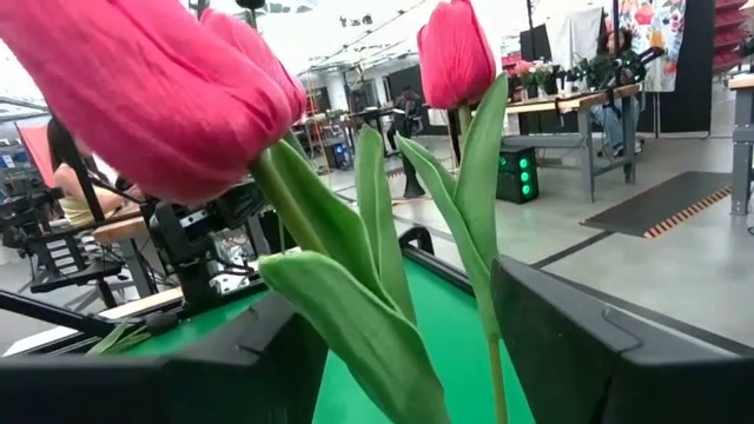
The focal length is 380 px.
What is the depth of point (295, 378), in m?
0.069
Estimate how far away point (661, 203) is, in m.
2.720
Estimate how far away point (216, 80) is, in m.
0.073
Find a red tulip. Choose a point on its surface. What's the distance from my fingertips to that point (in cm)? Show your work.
Where the fingertips would meet: at (412, 274), depth ≈ 10.9 cm
Red tulip: at (456, 59), depth ≈ 15.7 cm
Ahead = object depth - fingertip depth = 15.7 - 10.9 = 4.8 cm
Right of the fingertips ≈ 2.3 cm
Down from the fingertips ≈ -8.0 cm
Straight-line distance = sqrt(ahead^2 + right^2 + down^2) = sqrt(4.8^2 + 2.3^2 + (-8.0)^2) = 9.6 cm
